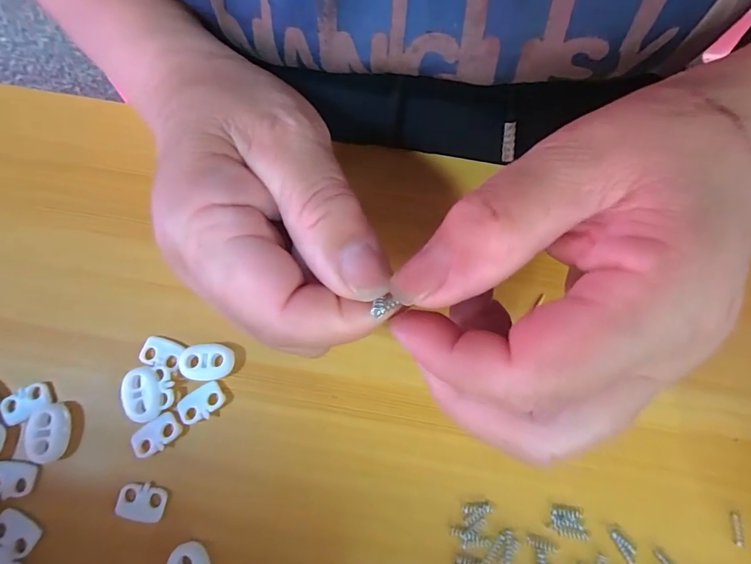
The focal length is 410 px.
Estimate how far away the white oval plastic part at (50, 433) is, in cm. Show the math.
Endpoints: (47, 404), (47, 464)
Real span ≈ 2.4 cm
Span in the image = 464 - 404 = 60 px
Depth = focal length × real span / span in the image = 410 × 2.4 / 60 = 16.4 cm
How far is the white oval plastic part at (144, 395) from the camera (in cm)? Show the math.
Endpoints: (141, 367), (141, 423)
Real span ≈ 2.3 cm
Span in the image = 423 - 367 = 56 px
Depth = focal length × real span / span in the image = 410 × 2.3 / 56 = 16.8 cm
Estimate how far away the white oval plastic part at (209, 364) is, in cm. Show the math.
Endpoints: (177, 364), (235, 360)
Real span ≈ 2.5 cm
Span in the image = √((235 - 177)² + (364 - 360)²) = 58 px
Depth = focal length × real span / span in the image = 410 × 2.5 / 58 = 17.7 cm
